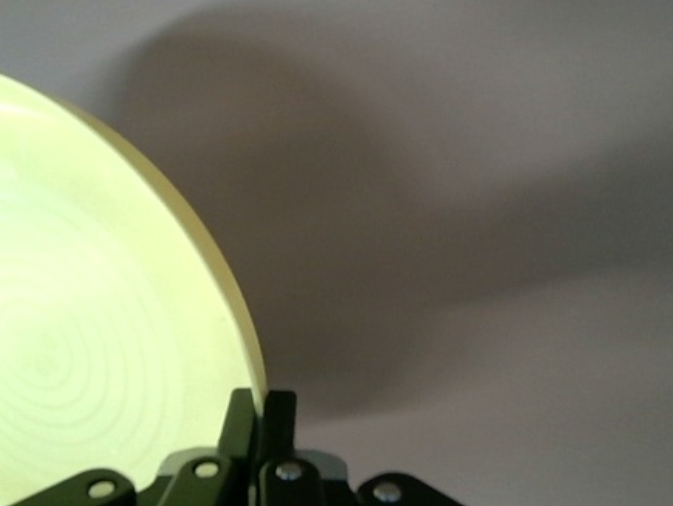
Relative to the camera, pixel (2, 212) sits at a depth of 0.185 m.
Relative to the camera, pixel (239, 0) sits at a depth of 0.208 m.
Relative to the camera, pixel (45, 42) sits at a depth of 0.232 m.
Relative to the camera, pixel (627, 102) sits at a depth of 0.194 m.
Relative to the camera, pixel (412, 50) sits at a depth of 0.202 m.
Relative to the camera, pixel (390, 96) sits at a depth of 0.211 m.
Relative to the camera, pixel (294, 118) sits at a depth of 0.222 m.
